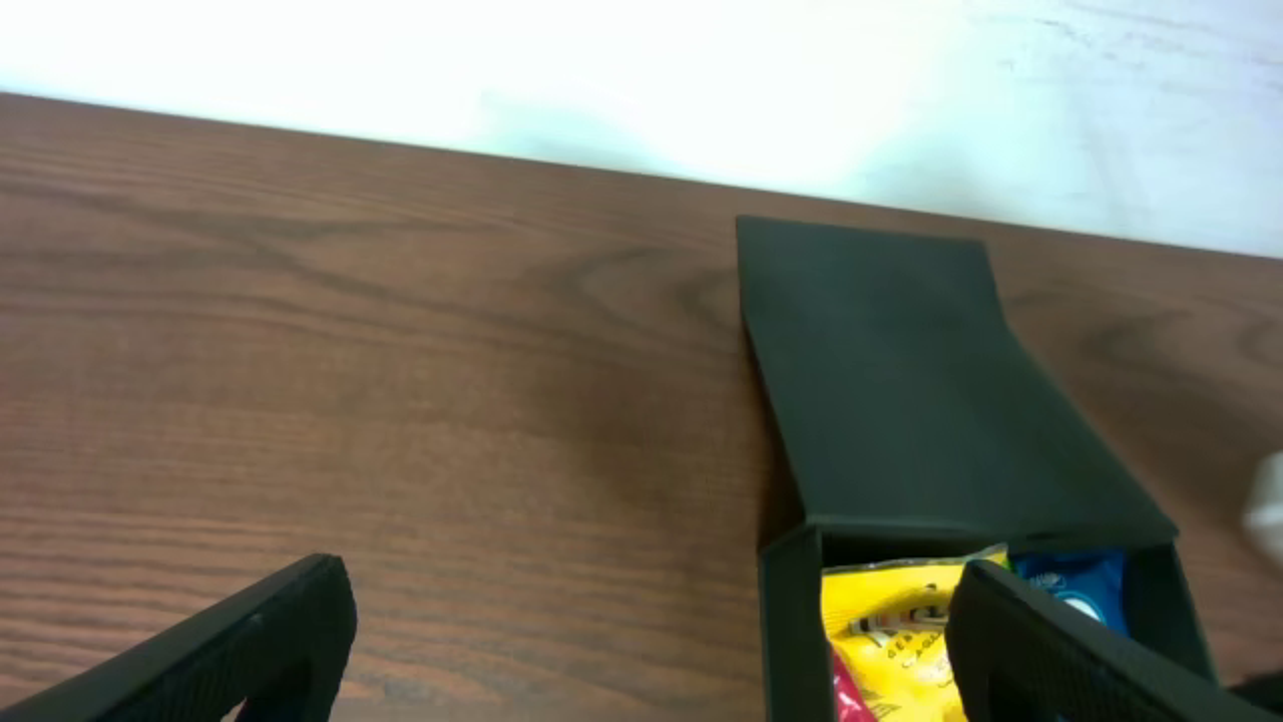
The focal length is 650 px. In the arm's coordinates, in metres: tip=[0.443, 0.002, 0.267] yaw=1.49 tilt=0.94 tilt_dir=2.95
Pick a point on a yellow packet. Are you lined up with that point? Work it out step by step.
Yellow packet: pixel (885, 600)
Where the gripper would land if it went straight down: (559, 667)
Offset right in the image ≈ 0.142 m
Offset up in the image ≈ 0.027 m
Image right, in the arm's axes = (cos(yaw), sin(yaw)) = (cos(1.49), sin(1.49)) = (0.081, 0.997)
Image up, in the arm's axes = (-sin(yaw), cos(yaw)) = (-0.997, 0.081)
Move = offset right × image right + offset up × image up = 0.142 × (0.081, 0.997) + 0.027 × (-0.997, 0.081) = (-0.015, 0.144) m
Target = tip + move = (0.443, 0.002) + (-0.015, 0.144) = (0.428, 0.146) m
Distance to move = √((-0.015)² + 0.144²) = 0.145 m
Lined up (within 0.02 m)? 0.145 ≥ 0.02, so no
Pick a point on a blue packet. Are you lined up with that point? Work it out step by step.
Blue packet: pixel (1079, 578)
Where the gripper would land if it went straight down: (559, 667)
Offset right in the image ≈ 0.273 m
Offset up in the image ≈ 0.045 m
Image right, in the arm's axes = (cos(yaw), sin(yaw)) = (cos(1.49), sin(1.49)) = (0.081, 0.997)
Image up, in the arm's axes = (-sin(yaw), cos(yaw)) = (-0.997, 0.081)
Move = offset right × image right + offset up × image up = 0.273 × (0.081, 0.997) + 0.045 × (-0.997, 0.081) = (-0.023, 0.276) m
Target = tip + move = (0.443, 0.002) + (-0.023, 0.276) = (0.420, 0.278) m
Distance to move = √((-0.023)² + 0.276²) = 0.277 m
Lined up (within 0.02 m)? 0.277 ≥ 0.02, so no
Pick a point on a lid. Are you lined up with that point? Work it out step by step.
Lid: pixel (943, 444)
Where the gripper would land if it went straight down: (559, 667)
Offset right in the image ≈ 0.202 m
Offset up in the image ≈ 0.114 m
Image right, in the arm's axes = (cos(yaw), sin(yaw)) = (cos(1.49), sin(1.49)) = (0.081, 0.997)
Image up, in the arm's axes = (-sin(yaw), cos(yaw)) = (-0.997, 0.081)
Move = offset right × image right + offset up × image up = 0.202 × (0.081, 0.997) + 0.114 × (-0.997, 0.081) = (-0.097, 0.211) m
Target = tip + move = (0.443, 0.002) + (-0.097, 0.211) = (0.346, 0.213) m
Distance to move = √((-0.097)² + 0.211²) = 0.232 m
Lined up (within 0.02 m)? 0.232 ≥ 0.02, so no
